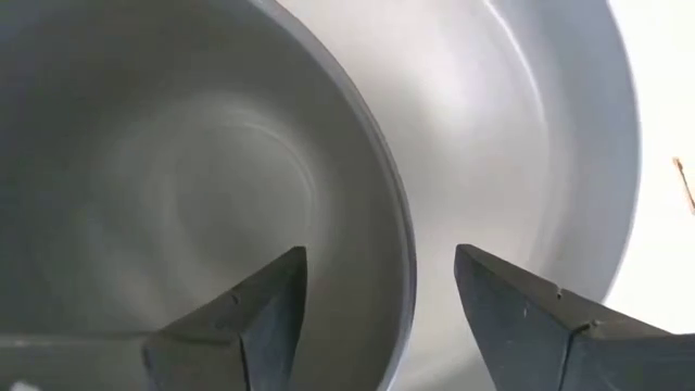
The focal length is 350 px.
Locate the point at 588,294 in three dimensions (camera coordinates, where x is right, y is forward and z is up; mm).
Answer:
(105, 152, -42)

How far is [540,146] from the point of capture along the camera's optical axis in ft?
0.47

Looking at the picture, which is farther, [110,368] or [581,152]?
[581,152]

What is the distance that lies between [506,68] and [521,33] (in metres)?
0.01

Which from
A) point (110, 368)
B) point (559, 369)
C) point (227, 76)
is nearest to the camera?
point (110, 368)

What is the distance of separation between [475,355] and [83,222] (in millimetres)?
180

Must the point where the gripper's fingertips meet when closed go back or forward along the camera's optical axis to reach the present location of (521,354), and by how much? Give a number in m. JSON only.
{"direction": "back", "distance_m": 0.036}

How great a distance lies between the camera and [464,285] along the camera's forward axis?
100 millimetres

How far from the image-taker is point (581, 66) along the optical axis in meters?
0.14

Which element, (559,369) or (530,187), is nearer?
(559,369)

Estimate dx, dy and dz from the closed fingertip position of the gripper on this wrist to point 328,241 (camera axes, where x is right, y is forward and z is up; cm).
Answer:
(-1.8, 2.8, 0.1)

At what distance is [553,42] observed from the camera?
13.5 centimetres

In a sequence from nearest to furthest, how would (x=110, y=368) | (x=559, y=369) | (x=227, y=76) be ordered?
1. (x=110, y=368)
2. (x=559, y=369)
3. (x=227, y=76)

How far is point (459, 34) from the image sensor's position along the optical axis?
0.14 metres

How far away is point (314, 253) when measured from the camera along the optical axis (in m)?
0.14

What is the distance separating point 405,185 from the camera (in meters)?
0.16

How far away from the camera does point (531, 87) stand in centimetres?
14.0

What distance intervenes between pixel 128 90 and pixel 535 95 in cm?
15.2

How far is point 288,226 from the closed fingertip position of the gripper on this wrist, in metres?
0.05

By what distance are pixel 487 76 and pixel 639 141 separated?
0.06 m

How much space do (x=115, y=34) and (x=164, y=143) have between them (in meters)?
0.05

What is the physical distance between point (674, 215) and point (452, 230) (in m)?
0.09

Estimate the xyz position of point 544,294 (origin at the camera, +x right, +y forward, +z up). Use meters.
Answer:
(0.040, 0.072, -0.020)

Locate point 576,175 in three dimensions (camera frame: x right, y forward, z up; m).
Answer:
(0.094, 0.145, 0.009)

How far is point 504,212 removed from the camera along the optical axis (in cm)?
15.3

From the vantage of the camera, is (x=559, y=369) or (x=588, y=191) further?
(x=588, y=191)

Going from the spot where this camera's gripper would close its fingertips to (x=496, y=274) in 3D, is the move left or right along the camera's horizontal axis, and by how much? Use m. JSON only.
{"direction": "right", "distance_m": 0.025}
